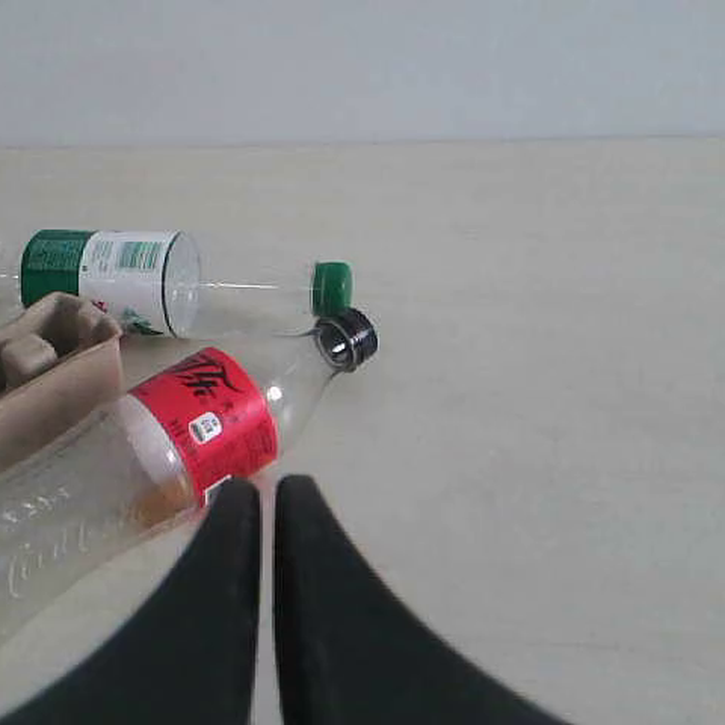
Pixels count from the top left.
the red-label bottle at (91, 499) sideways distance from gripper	7.0 centimetres to the left
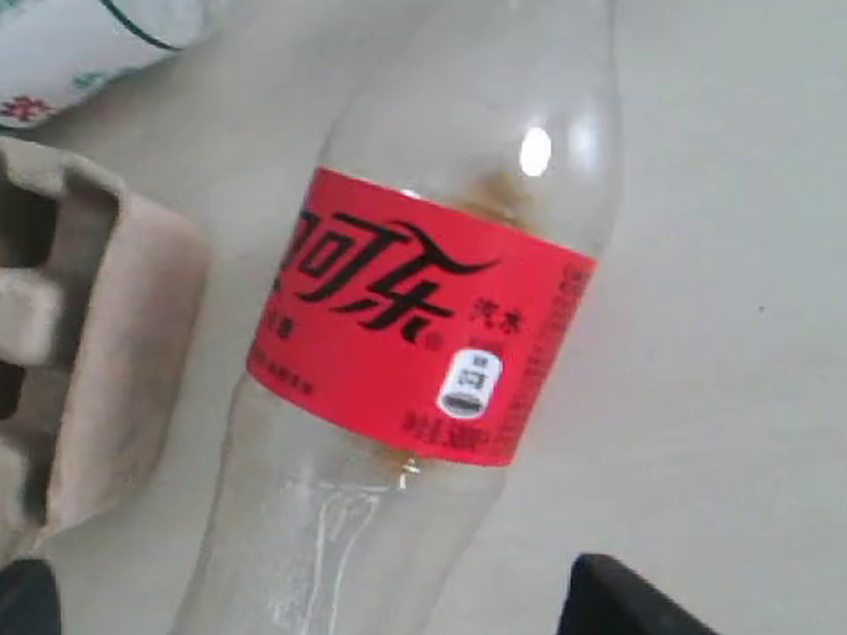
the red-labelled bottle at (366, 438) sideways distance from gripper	1.2 centimetres to the right
